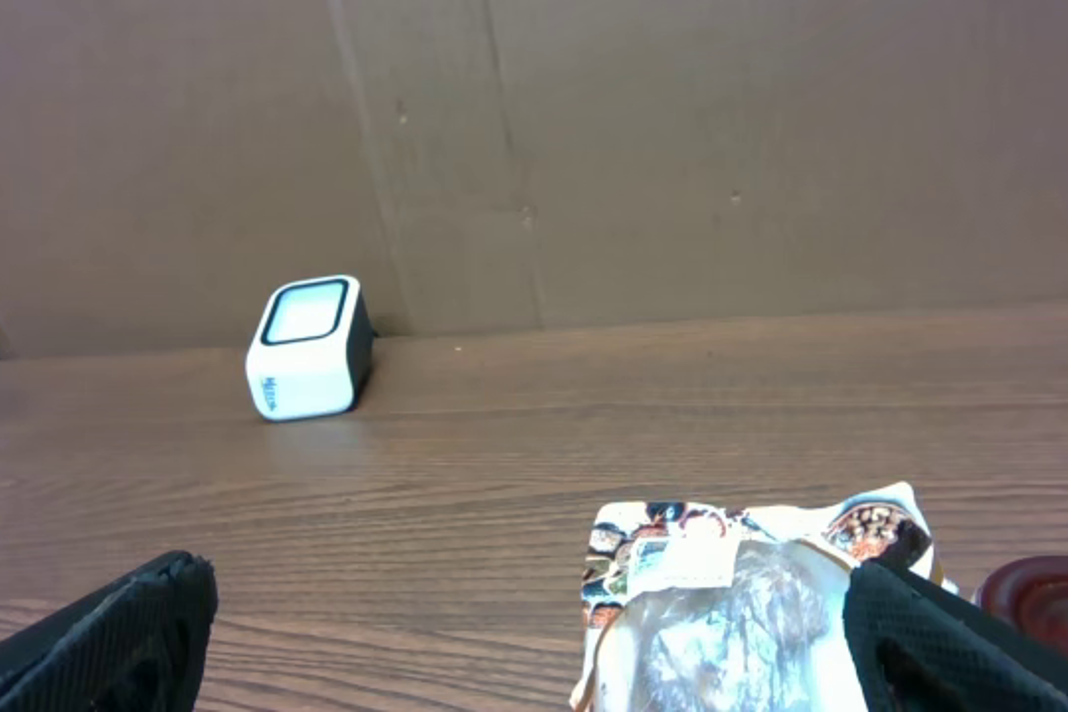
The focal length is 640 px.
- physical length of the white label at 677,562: 1.8 in.
